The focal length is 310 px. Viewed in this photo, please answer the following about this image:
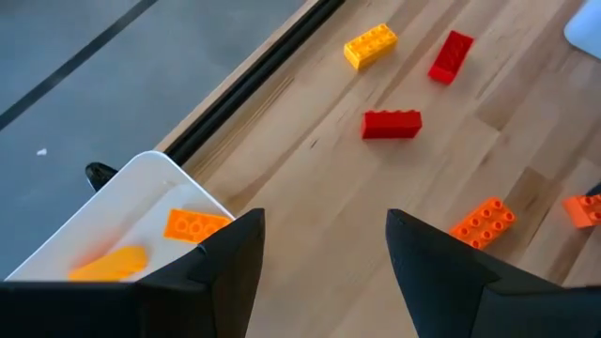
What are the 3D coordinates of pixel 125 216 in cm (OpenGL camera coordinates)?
(-19.4, -4.9, -33.1)

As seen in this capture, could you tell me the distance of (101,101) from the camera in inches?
53.66

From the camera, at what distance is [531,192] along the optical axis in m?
0.341

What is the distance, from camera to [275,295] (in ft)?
1.049

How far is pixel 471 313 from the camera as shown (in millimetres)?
64

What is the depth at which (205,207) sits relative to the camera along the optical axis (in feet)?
1.148

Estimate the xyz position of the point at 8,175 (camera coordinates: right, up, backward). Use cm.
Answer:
(-124.8, -1.4, -127.9)

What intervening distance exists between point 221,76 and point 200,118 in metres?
1.089

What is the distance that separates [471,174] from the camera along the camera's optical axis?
350 mm

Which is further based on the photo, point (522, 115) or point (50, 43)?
point (50, 43)

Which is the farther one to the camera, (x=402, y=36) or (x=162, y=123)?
(x=162, y=123)

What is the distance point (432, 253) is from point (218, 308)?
0.053 metres

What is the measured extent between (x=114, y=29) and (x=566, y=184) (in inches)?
72.03

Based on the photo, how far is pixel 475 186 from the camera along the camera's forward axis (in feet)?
1.134

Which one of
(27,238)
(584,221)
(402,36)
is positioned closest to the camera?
(584,221)

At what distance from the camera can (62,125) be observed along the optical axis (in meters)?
1.338

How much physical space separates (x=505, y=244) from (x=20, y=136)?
179.7 cm
